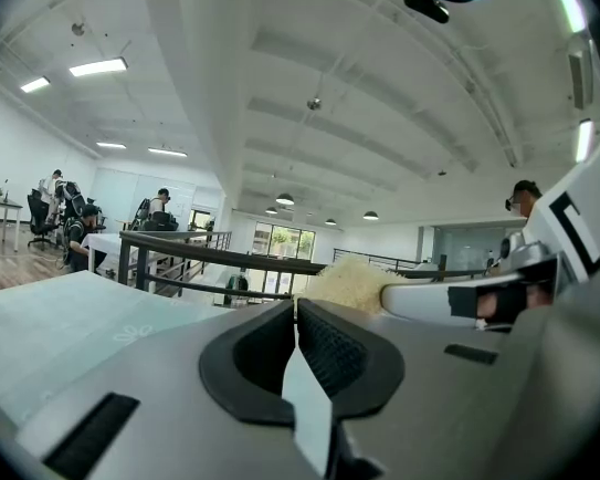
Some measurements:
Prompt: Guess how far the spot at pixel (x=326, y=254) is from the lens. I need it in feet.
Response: 22.0 ft

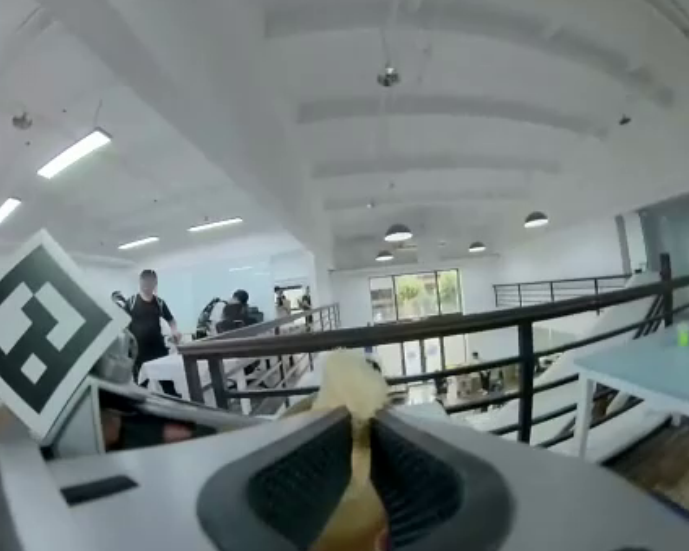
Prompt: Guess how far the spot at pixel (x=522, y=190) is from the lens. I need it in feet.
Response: 16.3 ft

